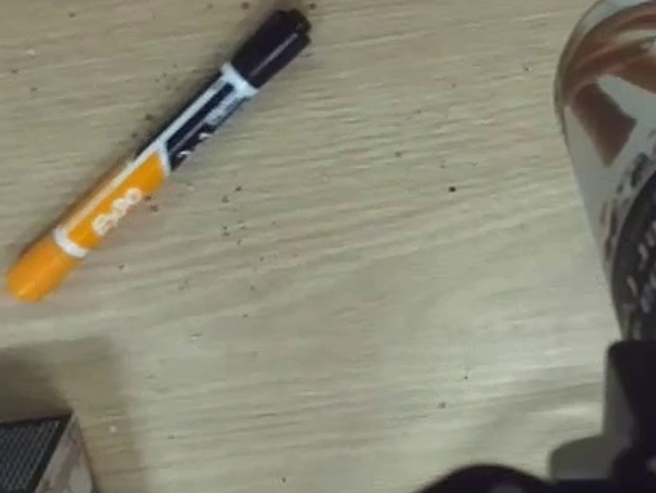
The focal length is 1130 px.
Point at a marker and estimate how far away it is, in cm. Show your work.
Location: (277, 42)
Opposite edges: (14, 295), (303, 15)
Span in pixels = sqrt((303 - 14)**2 + (295 - 15)**2) = 402 px
Physical span ~ 15.5 cm
Distance = focal length * physical span / span in pixels = 1130 * 15.5 / 402 = 43.6 cm
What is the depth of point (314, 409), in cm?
47.9
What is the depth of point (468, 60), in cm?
42.5
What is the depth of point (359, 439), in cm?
48.6
